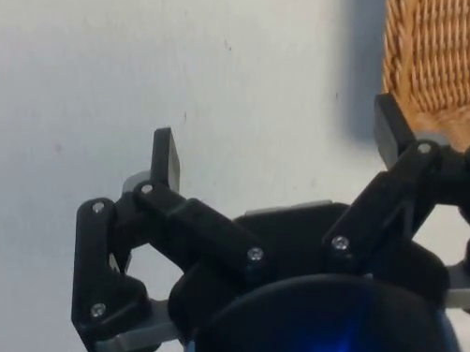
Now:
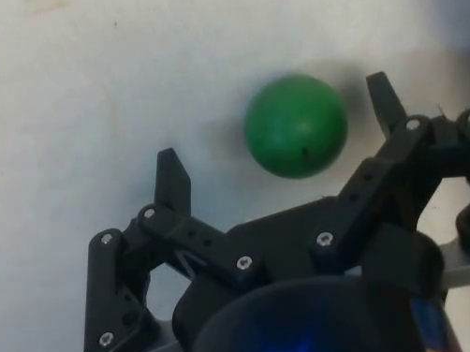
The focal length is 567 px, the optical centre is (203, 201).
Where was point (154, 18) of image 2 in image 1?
out of view
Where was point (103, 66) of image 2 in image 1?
out of view
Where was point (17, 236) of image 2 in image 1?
out of view
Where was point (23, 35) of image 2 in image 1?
out of view
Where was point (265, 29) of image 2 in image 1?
out of view
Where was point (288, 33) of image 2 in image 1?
out of view
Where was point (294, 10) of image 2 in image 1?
out of view
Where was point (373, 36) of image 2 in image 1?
out of view
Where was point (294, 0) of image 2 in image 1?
out of view
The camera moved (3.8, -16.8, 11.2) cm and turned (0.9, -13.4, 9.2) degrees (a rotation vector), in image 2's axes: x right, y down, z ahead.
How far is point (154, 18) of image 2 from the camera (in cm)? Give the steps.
In image 1: out of view, so can't triangulate
Depth by eye ≈ 23.9 cm
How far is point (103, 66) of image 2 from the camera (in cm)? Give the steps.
In image 1: out of view, so can't triangulate
Depth by eye ≈ 25.4 cm
